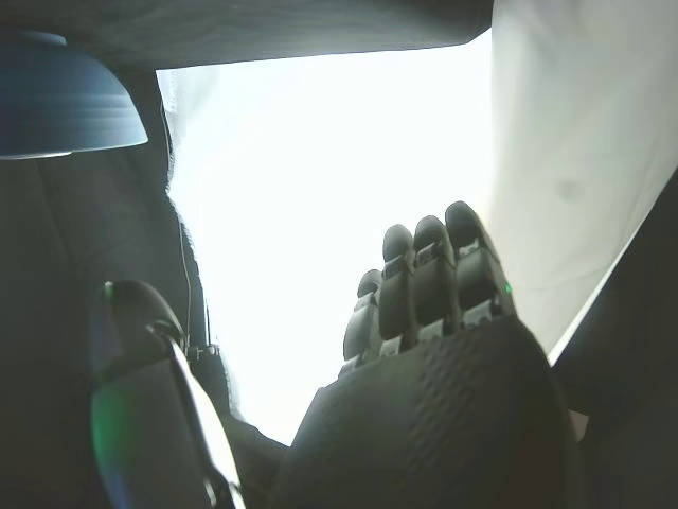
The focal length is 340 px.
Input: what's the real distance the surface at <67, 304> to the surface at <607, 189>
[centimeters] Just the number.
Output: 88
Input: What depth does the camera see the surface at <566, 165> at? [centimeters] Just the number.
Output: 23
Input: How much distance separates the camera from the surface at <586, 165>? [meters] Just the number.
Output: 0.22
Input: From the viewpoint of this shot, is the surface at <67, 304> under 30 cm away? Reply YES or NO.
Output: NO
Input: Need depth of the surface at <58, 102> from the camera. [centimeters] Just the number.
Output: 18
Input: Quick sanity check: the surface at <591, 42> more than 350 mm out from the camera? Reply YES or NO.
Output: NO
